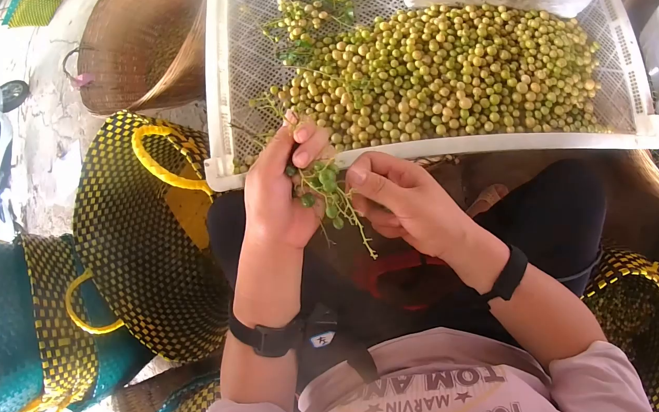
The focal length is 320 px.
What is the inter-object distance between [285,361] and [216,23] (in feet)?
2.053

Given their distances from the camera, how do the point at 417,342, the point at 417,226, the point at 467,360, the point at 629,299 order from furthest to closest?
the point at 629,299, the point at 417,342, the point at 467,360, the point at 417,226

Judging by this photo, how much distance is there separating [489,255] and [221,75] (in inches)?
21.64

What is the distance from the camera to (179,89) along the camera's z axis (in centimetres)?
79.9

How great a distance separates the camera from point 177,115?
1.192 meters

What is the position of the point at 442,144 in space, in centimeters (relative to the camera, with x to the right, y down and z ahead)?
(16.4, -9.4, 44.8)

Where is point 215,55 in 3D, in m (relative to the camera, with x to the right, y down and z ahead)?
(-0.225, -0.299, 0.553)

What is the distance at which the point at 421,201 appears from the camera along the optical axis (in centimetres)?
26.3

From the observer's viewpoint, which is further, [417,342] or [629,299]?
[629,299]

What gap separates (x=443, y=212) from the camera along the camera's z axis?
0.261 metres

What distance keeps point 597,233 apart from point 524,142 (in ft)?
0.639

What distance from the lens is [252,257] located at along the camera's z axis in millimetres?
281

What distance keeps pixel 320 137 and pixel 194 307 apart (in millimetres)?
910

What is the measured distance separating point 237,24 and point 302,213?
20.02 inches

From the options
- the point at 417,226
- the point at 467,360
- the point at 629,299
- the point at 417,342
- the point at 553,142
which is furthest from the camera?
the point at 629,299

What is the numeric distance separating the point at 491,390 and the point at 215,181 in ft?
1.614

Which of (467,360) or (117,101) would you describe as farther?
(117,101)

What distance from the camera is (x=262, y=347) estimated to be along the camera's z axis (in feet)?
0.966

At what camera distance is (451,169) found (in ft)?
2.747

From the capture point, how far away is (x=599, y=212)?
1.277 feet

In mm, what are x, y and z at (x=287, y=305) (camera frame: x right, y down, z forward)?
(-42, 95, 300)

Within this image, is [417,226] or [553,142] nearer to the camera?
[417,226]

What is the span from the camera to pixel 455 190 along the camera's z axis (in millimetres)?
864
